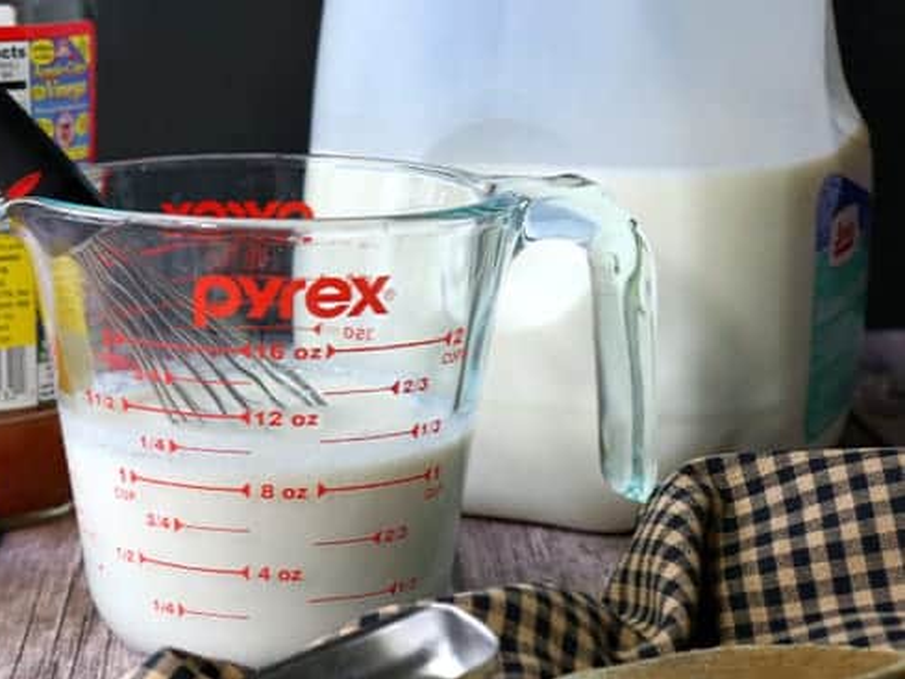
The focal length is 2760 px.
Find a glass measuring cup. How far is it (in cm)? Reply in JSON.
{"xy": [298, 378], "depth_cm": 59.8}
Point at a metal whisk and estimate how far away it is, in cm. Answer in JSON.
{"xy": [174, 346], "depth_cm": 59.3}
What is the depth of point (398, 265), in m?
0.586
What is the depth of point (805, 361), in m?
0.695
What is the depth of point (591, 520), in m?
0.703
